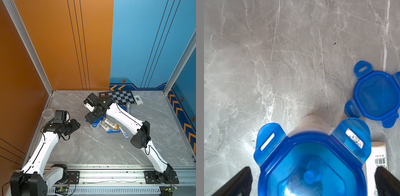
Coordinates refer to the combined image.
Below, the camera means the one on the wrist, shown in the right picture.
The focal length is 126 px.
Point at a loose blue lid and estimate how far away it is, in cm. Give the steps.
Position in the image: (378, 94)
Opposite edges: (369, 118), (383, 71)
Apparent span = sqrt((383 - 369)^2 + (118 - 71)^2) = 49 px
Real span: about 8.5 cm
Distance from the camera = focal length * real span / apparent span = 126 * 8.5 / 49 = 21.9 cm
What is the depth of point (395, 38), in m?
0.238
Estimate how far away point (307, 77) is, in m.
0.244
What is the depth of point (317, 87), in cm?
24.4
